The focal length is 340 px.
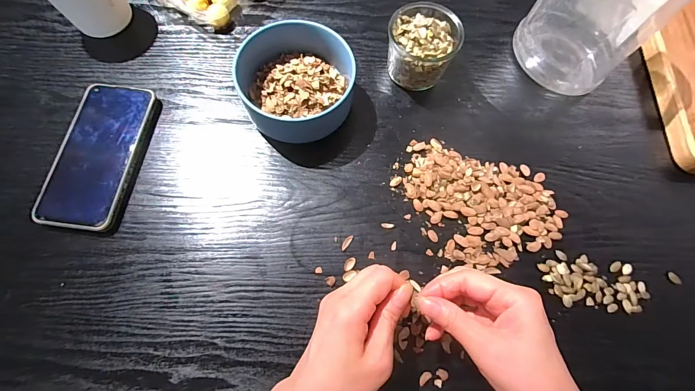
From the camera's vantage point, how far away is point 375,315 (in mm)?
256

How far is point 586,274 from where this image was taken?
1.096 ft

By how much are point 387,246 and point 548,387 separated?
6.62 inches

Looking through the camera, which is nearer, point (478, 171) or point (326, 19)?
point (478, 171)

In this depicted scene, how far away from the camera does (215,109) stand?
38.3 cm

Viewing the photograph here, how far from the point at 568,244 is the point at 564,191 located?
5.7 cm

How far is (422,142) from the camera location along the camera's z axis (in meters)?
0.378

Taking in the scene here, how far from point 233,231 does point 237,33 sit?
254 millimetres

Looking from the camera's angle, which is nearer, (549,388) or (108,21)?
(549,388)

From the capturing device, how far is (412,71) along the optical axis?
37.0 centimetres

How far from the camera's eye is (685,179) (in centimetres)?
37.6

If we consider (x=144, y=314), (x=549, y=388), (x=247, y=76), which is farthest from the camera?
(x=247, y=76)

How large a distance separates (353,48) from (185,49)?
0.676 feet

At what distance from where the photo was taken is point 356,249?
338 mm

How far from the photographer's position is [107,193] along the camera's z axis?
1.079ft

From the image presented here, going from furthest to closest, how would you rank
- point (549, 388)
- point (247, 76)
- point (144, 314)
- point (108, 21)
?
point (108, 21) → point (247, 76) → point (144, 314) → point (549, 388)

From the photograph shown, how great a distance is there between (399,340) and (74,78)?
457mm

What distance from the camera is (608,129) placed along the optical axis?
40.0 cm

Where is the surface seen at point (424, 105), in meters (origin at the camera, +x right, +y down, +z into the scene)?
(0.091, -0.105, 0.397)

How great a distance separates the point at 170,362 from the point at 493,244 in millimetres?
321

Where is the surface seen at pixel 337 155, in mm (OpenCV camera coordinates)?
(-11, -44, 372)

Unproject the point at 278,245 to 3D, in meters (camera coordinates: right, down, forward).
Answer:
(-0.069, 0.049, 0.336)
